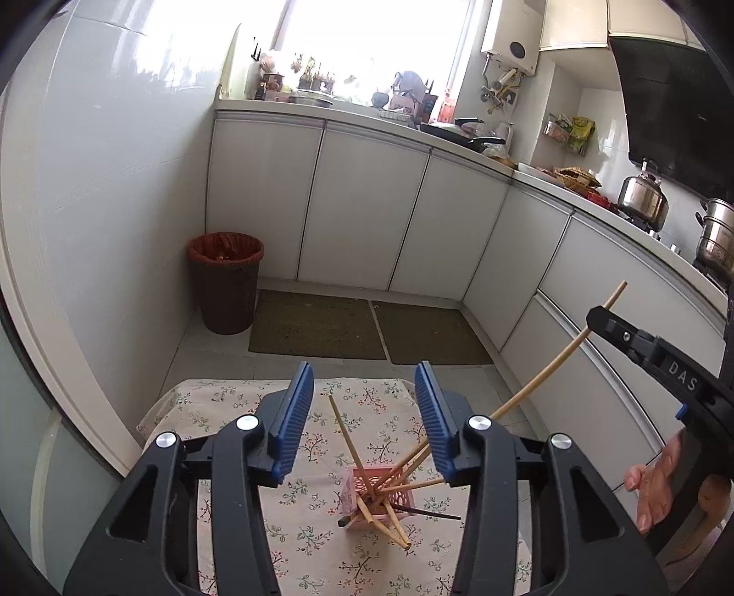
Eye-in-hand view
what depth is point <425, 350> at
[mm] 1130
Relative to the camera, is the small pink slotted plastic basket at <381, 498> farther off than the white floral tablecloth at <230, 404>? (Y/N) N
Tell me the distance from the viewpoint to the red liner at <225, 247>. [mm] 934
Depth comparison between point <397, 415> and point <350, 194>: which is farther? point <350, 194>
